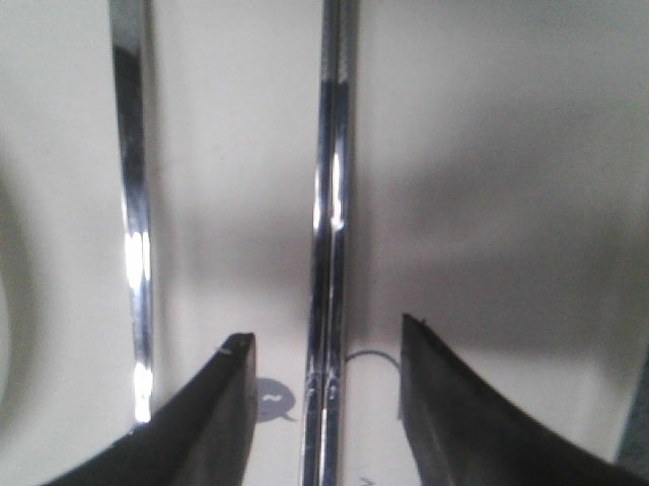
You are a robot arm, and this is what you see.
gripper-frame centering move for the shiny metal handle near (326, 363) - left: 0.002 m, down: 0.022 m
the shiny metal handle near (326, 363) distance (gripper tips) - 0.040 m
